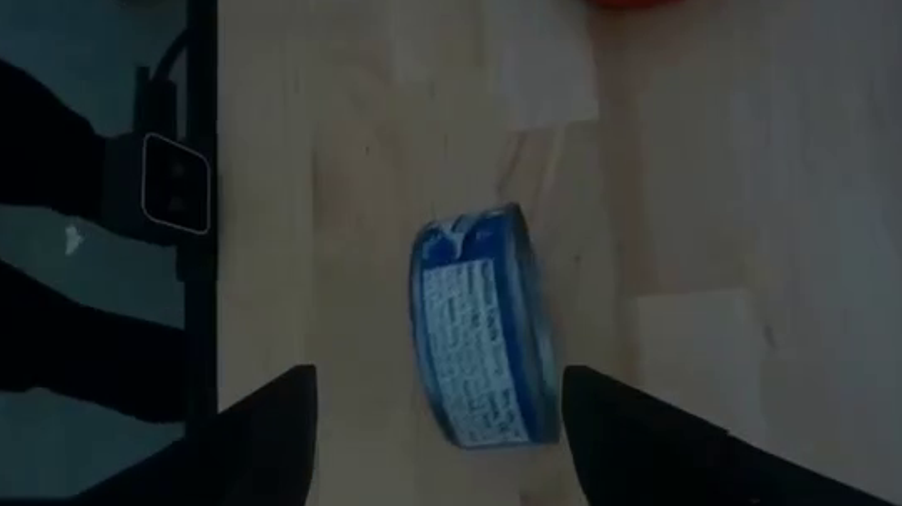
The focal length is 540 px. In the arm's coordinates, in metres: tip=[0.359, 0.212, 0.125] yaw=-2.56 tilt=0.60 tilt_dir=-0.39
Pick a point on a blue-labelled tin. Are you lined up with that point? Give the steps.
Blue-labelled tin: at (485, 328)
Spot straight below the gripper: (479, 375)
Offset right in the image ~ 0.002 m
Offset up in the image ~ 0.013 m
Image right, in the arm's axes = (cos(yaw), sin(yaw)) = (cos(-2.56), sin(-2.56)) = (-0.836, -0.549)
Image up, in the arm's axes = (-sin(yaw), cos(yaw)) = (0.549, -0.836)
Move = offset right * image right + offset up * image up = 0.002 * (-0.836, -0.549) + 0.013 * (0.549, -0.836) = (0.005, -0.012) m
Target = tip + move = (0.359, 0.212) + (0.005, -0.012) = (0.364, 0.200) m
Length of the move = sqrt(0.005**2 + (-0.012)**2) = 0.013 m
Lined up (within 0.02 m)? 0.013 < 0.02, so yes
